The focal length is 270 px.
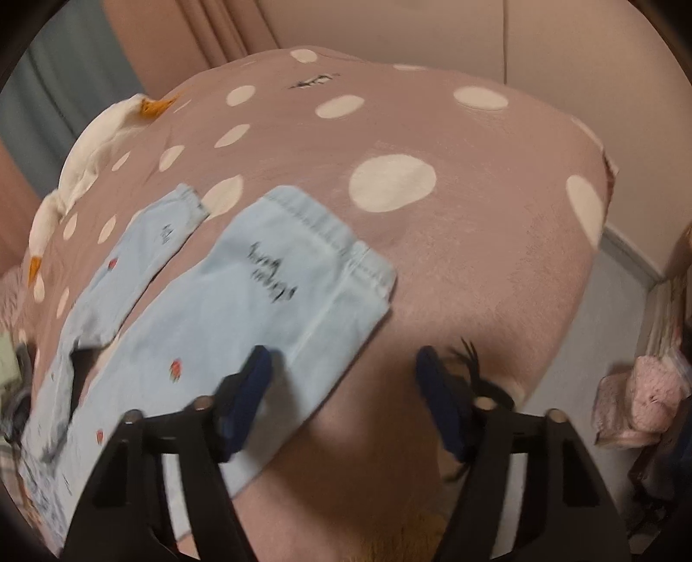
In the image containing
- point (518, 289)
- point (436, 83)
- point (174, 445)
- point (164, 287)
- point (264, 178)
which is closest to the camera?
point (174, 445)

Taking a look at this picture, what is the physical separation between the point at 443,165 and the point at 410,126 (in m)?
0.07

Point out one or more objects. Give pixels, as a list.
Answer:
- white goose plush [87,156]

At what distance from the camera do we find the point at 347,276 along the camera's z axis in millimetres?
131

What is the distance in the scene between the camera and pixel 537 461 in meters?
0.05

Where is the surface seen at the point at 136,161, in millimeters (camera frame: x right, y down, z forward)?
(-459, -261, 395)

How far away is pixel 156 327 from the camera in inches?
6.54

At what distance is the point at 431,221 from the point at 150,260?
271 millimetres

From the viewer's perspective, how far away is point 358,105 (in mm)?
280

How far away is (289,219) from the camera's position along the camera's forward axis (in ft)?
0.46

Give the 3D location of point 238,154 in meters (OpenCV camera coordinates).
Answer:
(-0.141, -0.164, 0.295)

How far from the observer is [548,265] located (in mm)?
132

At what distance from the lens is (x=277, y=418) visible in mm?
116

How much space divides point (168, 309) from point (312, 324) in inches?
4.80

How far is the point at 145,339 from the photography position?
171 millimetres

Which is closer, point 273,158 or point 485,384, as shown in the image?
point 485,384

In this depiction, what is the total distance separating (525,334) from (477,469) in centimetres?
10.0

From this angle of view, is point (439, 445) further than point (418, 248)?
No
